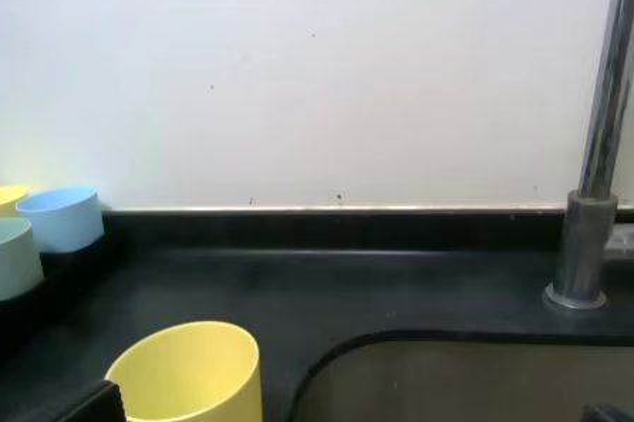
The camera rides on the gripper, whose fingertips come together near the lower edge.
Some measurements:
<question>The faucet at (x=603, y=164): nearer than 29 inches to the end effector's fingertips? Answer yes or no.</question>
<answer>Yes.</answer>
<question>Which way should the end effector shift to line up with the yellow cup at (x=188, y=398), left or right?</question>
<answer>Left.</answer>
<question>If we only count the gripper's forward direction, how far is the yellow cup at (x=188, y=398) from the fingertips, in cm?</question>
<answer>Approx. 12.5 centimeters.</answer>
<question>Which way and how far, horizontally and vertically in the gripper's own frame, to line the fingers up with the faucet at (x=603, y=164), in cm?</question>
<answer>Right: 18.2 centimeters; down: 2.7 centimeters.</answer>
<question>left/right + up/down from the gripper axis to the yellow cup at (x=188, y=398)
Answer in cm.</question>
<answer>Left: 9.5 centimeters; down: 12.4 centimeters.</answer>
